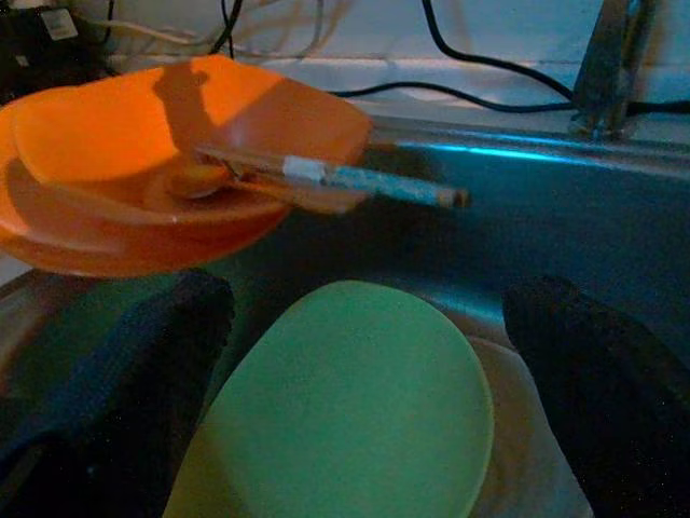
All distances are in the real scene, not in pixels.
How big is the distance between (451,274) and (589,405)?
0.33 meters

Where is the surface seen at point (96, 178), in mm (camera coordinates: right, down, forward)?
(-151, -46, 264)

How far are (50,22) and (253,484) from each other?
644 millimetres

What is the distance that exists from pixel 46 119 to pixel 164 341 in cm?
25.8

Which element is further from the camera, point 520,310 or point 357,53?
point 357,53

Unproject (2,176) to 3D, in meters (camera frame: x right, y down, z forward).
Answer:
(-0.182, -0.041, 0.231)

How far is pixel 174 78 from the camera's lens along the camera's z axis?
1.020 feet

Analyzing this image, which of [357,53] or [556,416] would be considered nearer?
[556,416]

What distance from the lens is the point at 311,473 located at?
24.9 cm

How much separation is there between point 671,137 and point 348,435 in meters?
0.30

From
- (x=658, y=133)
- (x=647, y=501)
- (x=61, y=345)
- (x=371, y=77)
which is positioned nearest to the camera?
(x=647, y=501)

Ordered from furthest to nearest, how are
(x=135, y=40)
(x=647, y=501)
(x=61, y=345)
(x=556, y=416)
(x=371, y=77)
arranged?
(x=135, y=40) > (x=371, y=77) > (x=61, y=345) > (x=556, y=416) > (x=647, y=501)

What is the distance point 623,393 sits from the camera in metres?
0.07

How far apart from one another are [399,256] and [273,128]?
172mm

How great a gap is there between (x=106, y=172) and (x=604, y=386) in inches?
11.36

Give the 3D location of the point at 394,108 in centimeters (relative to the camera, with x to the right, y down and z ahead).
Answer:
(4.8, -14.0, 41.9)

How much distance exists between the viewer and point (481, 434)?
0.21 metres

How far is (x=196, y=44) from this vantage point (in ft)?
1.73

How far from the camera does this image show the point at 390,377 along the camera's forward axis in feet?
0.88

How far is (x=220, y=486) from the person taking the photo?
276 millimetres

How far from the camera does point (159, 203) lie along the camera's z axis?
0.887 ft

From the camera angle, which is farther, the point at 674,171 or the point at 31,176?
the point at 674,171

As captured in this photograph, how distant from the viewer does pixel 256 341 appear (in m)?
0.37
